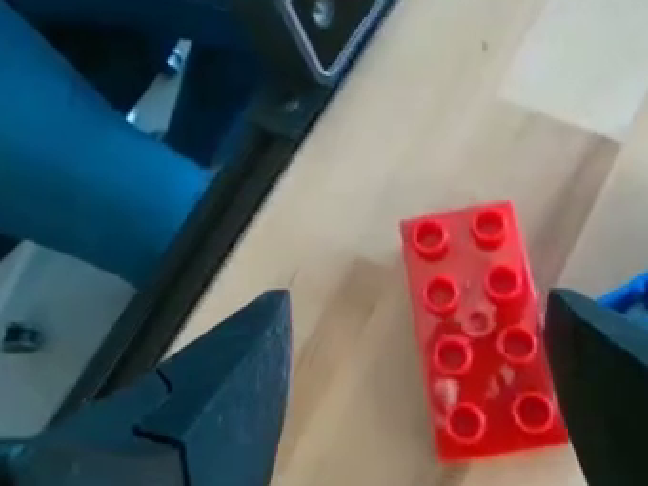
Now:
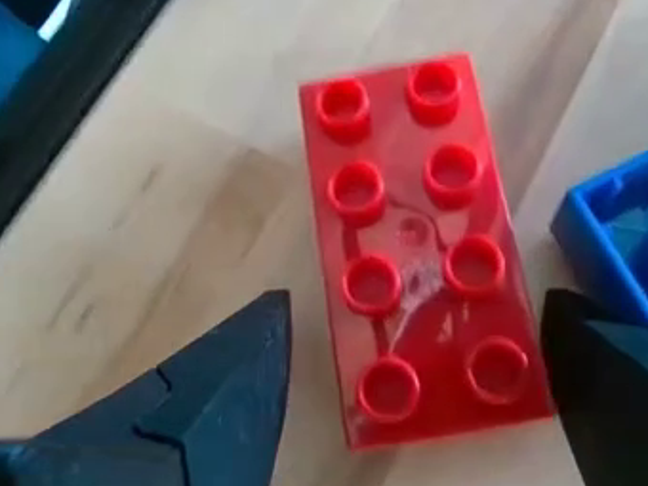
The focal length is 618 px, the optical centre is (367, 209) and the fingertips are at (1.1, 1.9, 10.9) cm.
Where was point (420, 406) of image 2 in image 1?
[484, 434]
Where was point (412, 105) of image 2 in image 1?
[475, 238]
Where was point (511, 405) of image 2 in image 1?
[542, 434]
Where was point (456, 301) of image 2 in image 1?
[506, 368]
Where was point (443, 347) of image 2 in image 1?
[497, 396]
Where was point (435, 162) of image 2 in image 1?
[491, 277]
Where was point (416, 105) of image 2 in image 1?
[478, 239]
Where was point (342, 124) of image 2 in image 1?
[430, 251]
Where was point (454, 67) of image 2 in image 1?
[502, 212]
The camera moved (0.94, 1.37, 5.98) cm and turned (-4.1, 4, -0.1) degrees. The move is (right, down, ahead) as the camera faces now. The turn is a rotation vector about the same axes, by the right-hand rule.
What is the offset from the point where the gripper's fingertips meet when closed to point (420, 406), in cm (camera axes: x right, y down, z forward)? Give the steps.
In image 1: (484, 434)
Lens distortion: small
Without the rotation = (484, 434) rotated by (4.1, -4, 0.1) degrees = (437, 383)
Shift in y = 383 - 406 = -23 px
Pixels from centre = 383 - 209 = 174 px
Depth = (focal length · move down - pixels from centre · move ahead) / shift = (618 · 1.37 - 174 · 5.98) / (-23) = (846.66 - 1040.52) / (-23) = -193.86 / (-23) = 8.4 cm
Right of the camera = (x - centre x) · depth / focal length = (420 - 367) · 8.4 / 618 = 0.7 cm
Down from the camera = (y - centre y) · depth / focal length = (406 - 209) · 8.4 / 618 = 2.7 cm
From the fingertips = (right, down, depth) - fingertips = (0.7, 2.7, 8.4) - (1.1, 1.9, 10.9) = (-0.4, 0.8, -2.5) cm
Between the fingers? maybe
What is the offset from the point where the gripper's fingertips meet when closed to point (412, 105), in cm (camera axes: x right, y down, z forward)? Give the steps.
In image 1: (475, 238)
Lens distortion: small
Without the rotation = (475, 238) rotated by (4.1, -4, 0.1) degrees = (431, 194)
Shift in y = 194 - 105 = 89 px
Pixels from centre = 194 - 209 = -15 px
Depth = (focal length · move down - pixels from centre · move ahead) / shift = (618 · 1.37 - (-15) · 5.98) / 89 = (846.66 - (-89.7)) / 89 = 936.36 / 89 = 10.5 cm
Right of the camera = (x - centre x) · depth / focal length = (412 - 367) · 10.5 / 618 = 0.8 cm
Down from the camera = (y - centre y) · depth / focal length = (105 - 209) · 10.5 / 618 = -1.8 cm
From the fingertips = (right, down, depth) - fingertips = (0.8, -1.8, 10.5) - (1.1, 1.9, 10.9) = (-0.3, -3.7, -0.4) cm
Between the fingers? no
